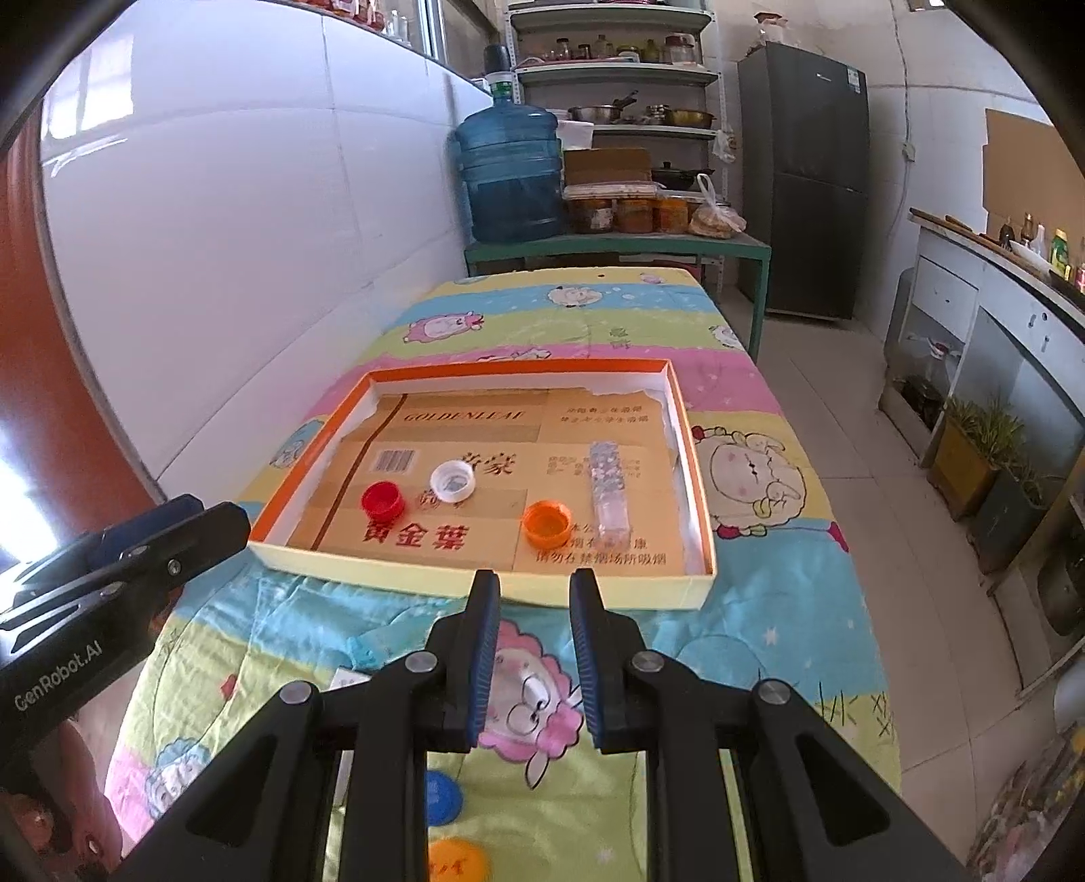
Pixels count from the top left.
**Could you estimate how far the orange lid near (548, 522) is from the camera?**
It's 267 mm away.

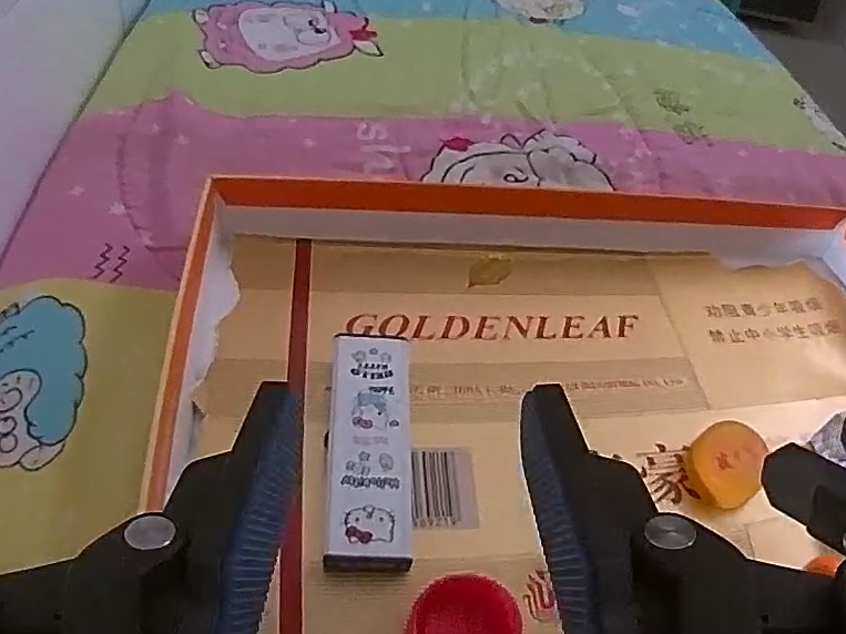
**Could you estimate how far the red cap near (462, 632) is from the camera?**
It's 164 mm away.

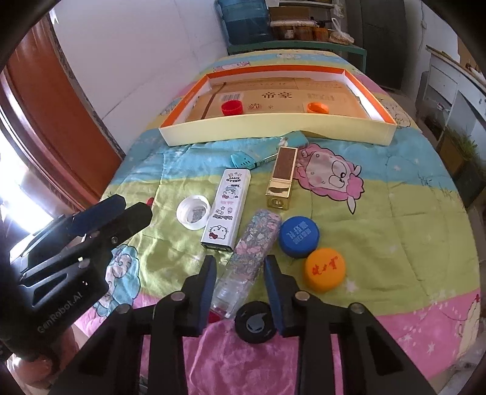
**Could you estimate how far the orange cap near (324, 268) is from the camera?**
It's 111 mm away.

